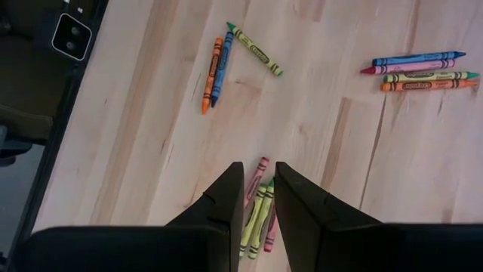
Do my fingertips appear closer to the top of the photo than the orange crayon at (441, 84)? no
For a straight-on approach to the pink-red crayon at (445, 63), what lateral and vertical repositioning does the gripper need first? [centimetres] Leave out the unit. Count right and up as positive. +20.4, +3.5
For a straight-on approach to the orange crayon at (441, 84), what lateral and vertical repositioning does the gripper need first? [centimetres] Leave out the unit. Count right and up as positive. +19.9, +1.6
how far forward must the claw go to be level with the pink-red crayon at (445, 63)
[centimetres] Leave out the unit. 16.8
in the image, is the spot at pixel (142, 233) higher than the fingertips no
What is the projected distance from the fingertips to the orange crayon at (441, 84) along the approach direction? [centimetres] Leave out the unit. 15.9
